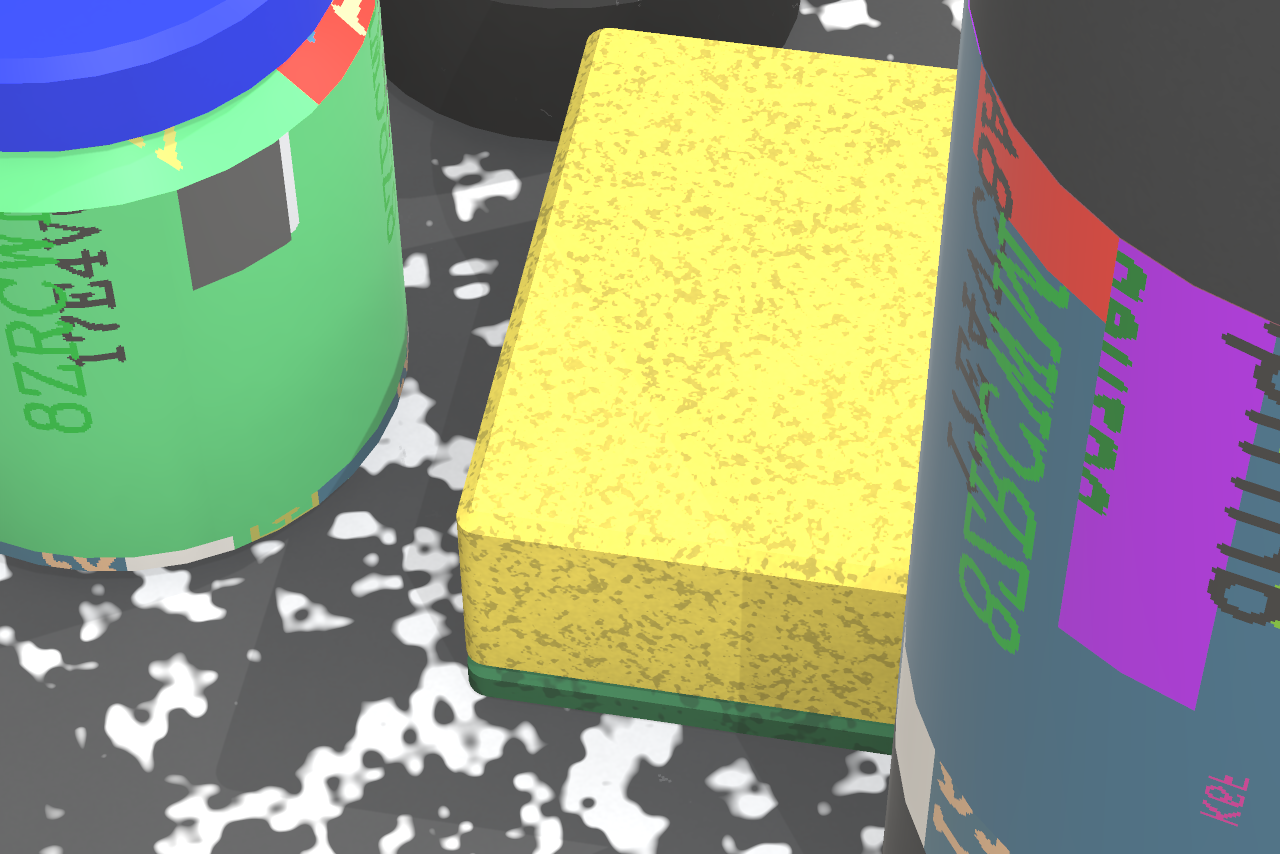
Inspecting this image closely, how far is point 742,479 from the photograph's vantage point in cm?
40.5

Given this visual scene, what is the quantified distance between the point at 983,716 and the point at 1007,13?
89 millimetres

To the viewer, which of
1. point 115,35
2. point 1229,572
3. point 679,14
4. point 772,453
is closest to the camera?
point 1229,572

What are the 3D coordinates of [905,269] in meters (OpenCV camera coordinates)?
(0.035, -0.021, 0.427)

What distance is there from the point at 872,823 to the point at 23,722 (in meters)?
0.11

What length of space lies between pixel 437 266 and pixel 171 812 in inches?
3.94

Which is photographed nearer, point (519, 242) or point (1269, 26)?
point (1269, 26)

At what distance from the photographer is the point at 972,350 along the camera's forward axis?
0.30m

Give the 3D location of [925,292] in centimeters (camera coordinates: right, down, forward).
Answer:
(3.7, -1.8, 42.5)

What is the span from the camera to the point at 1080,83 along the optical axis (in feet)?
0.87

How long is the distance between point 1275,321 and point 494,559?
16.0 cm

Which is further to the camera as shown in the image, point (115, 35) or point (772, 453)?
point (772, 453)

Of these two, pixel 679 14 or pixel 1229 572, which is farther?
pixel 679 14

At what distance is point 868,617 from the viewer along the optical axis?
400 millimetres

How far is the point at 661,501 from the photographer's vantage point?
1.320 feet

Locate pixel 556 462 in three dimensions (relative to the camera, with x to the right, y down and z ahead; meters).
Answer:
(-0.010, 0.004, 0.407)

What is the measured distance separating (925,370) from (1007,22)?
0.14 meters

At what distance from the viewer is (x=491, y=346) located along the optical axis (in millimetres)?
469

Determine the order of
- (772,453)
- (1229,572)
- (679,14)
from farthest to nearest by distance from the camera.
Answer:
(679,14), (772,453), (1229,572)

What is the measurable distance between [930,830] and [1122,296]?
10.5 cm

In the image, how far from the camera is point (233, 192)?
15.37 inches

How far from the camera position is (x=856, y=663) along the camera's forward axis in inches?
16.06

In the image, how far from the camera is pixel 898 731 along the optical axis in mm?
372
